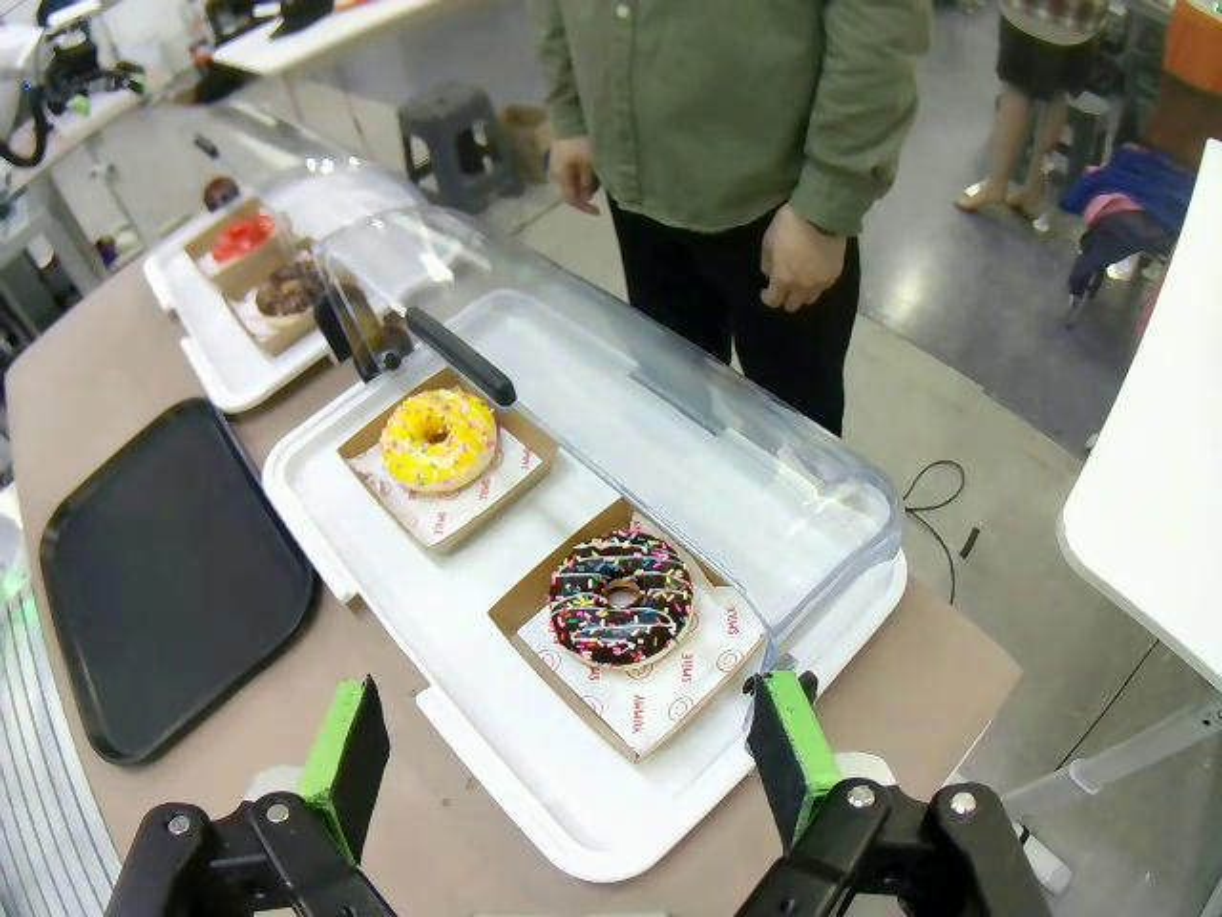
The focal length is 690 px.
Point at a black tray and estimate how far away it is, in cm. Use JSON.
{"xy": [180, 581], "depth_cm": 51.5}
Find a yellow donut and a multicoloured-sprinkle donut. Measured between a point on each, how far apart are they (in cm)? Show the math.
Yellow donut: at (440, 438), depth ≈ 53.2 cm
Multicoloured-sprinkle donut: at (634, 564), depth ≈ 43.1 cm
Gap across the image ≈ 17.2 cm
Depth gap = 53.2 - 43.1 = 10.1 cm
Straight-line distance = √(gap across the image² + depth gap²) = √(17.2² + 10.1²) = 19.9 cm
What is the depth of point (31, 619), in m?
0.668
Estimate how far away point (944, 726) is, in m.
0.380
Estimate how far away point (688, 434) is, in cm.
33.9
